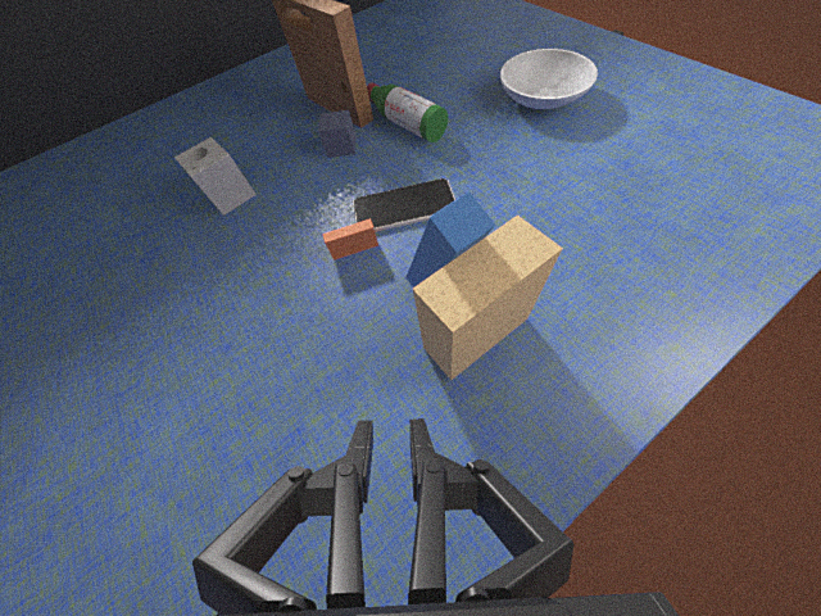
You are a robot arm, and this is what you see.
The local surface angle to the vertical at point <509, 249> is 90°.
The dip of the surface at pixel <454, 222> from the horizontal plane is 22°.
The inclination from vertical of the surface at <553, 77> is 57°.
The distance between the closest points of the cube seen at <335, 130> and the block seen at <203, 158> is 14.0 cm.
